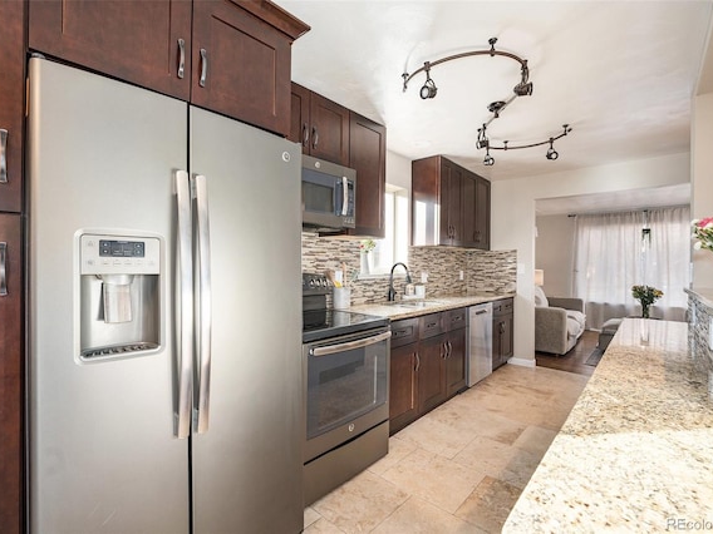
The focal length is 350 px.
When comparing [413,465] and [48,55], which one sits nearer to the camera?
[48,55]

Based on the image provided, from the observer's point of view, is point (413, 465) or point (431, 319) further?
point (431, 319)

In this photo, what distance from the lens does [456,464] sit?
2.34 meters

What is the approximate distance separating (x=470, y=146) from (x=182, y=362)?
10.9ft

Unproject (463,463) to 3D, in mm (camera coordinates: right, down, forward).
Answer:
(703, 1294, 2355)

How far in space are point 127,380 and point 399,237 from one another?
123 inches

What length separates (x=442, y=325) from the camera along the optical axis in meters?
3.17

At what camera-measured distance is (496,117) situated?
8.87 ft

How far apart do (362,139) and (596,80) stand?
1.55 metres

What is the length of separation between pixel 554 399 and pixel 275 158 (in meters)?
3.49

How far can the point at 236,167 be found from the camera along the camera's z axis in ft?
4.41

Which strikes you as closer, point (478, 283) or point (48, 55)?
point (48, 55)

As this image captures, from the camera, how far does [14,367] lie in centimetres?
92

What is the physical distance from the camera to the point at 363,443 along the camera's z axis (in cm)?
222

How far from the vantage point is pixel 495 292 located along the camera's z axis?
494 centimetres

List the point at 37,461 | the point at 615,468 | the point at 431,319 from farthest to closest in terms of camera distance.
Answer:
the point at 431,319 > the point at 37,461 > the point at 615,468

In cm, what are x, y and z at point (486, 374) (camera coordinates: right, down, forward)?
(143, 119, 396)

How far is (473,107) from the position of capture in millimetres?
2661

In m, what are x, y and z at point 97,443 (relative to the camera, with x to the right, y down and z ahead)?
(-0.76, 0.51, 1.00)

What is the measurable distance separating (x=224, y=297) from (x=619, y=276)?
8.01 metres

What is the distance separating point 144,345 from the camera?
44.5 inches

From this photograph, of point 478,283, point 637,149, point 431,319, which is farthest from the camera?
point 478,283

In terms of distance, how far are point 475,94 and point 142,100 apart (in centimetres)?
213
